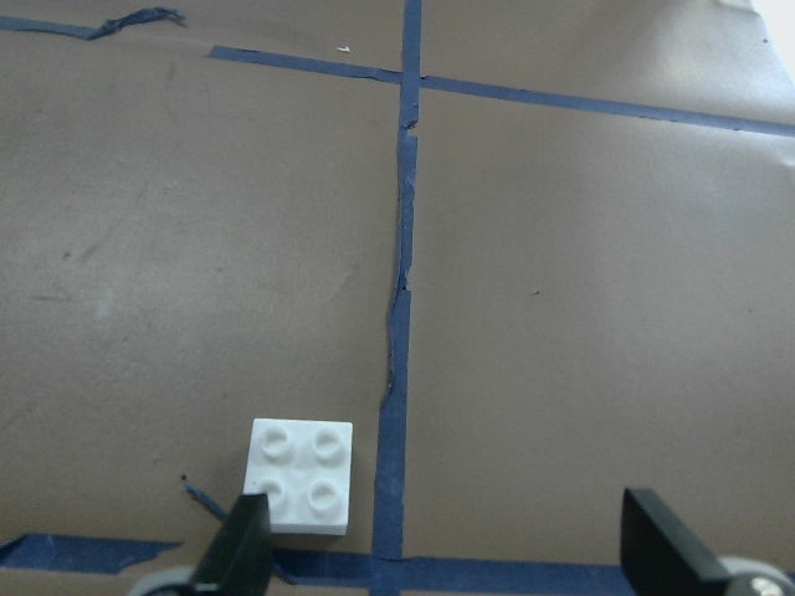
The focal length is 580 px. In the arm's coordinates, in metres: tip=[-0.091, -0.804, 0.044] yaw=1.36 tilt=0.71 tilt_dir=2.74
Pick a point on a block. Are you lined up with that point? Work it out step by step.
Block: pixel (299, 458)
Spot straight below the gripper: (418, 534)
Offset right in the picture ≈ -0.040 m
Offset up in the picture ≈ 0.017 m
Picture right, in the arm's axes = (cos(yaw), sin(yaw)) = (cos(1.36), sin(1.36)) = (0.209, 0.978)
Picture up, in the arm's axes = (-sin(yaw), cos(yaw)) = (-0.978, 0.209)
Move = offset right × picture right + offset up × picture up = -0.040 × (0.209, 0.978) + 0.017 × (-0.978, 0.209) = (-0.025, -0.036) m
New position = tip + move = (-0.091, -0.804) + (-0.025, -0.036) = (-0.116, -0.840) m
Length of the move = √((-0.025)² + (-0.036)²) = 0.044 m
Lined up (within 0.02 m)? 0.044 ≥ 0.02, so no
